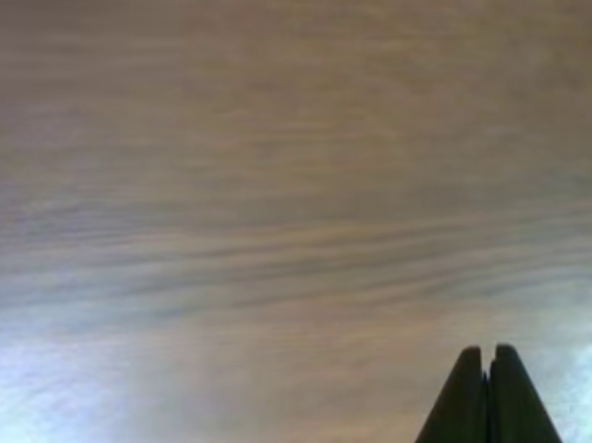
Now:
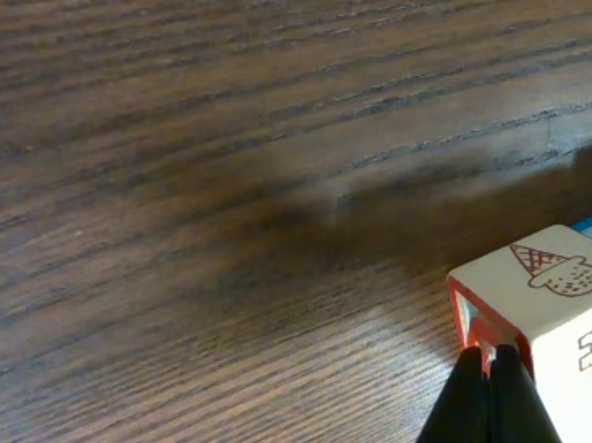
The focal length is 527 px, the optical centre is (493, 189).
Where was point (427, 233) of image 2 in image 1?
out of view
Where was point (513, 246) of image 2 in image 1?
out of view
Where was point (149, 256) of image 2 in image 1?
[582, 256]
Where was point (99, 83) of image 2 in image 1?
out of view
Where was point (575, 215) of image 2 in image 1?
out of view
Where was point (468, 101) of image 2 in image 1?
out of view
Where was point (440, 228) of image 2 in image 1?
out of view
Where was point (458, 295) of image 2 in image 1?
out of view
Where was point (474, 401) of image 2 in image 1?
on the gripper
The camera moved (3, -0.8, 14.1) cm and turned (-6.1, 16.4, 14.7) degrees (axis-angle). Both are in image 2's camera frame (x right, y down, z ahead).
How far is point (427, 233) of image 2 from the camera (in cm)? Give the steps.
Match in image 1: out of view, so can't triangulate
Depth by eye ≈ 10.7 cm
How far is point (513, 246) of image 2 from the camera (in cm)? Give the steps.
Match in image 1: out of view, so can't triangulate
Depth by eye ≈ 11.7 cm
